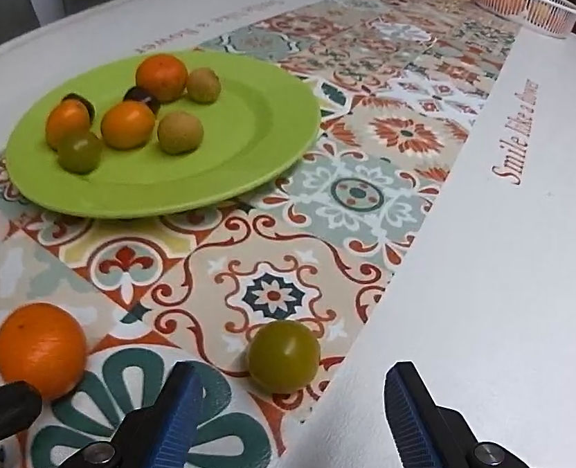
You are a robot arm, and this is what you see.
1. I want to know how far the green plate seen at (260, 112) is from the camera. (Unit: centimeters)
29.8 cm
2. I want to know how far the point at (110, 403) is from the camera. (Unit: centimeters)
15.0 cm
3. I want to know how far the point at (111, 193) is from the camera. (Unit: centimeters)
21.8 cm
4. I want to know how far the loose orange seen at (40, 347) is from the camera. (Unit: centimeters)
13.2 cm
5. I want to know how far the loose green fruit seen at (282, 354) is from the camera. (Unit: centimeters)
15.1 cm
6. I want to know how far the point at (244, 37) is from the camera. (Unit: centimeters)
44.3 cm
